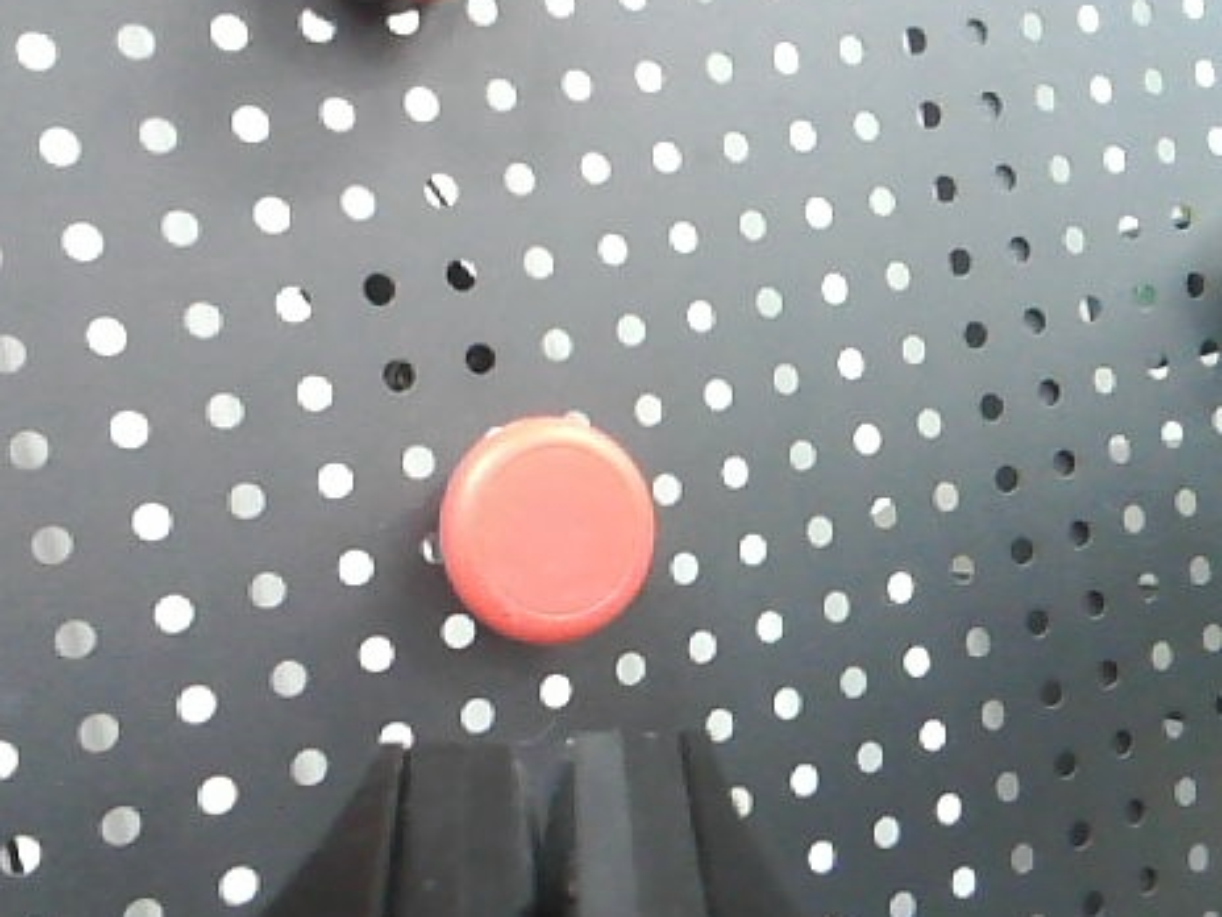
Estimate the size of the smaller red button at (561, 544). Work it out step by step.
True span ≈ 3.9 cm
Endpoints: (466, 449), (625, 608)
Span in pixels = √((625 − 466)² + (608 − 449)²) = 225 px
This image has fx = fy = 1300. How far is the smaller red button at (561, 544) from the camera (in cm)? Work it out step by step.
Distance = focal length × true span ÷ span in pixels = 1300 × 3.9 ÷ 225 = 22.5 cm
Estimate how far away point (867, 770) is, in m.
0.26
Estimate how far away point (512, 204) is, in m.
0.24
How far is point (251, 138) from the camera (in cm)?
22.3
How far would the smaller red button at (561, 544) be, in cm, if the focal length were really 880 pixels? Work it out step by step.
Distance = focal length × true span ÷ span in pixels = 880 × 3.9 ÷ 225 = 15.3 cm
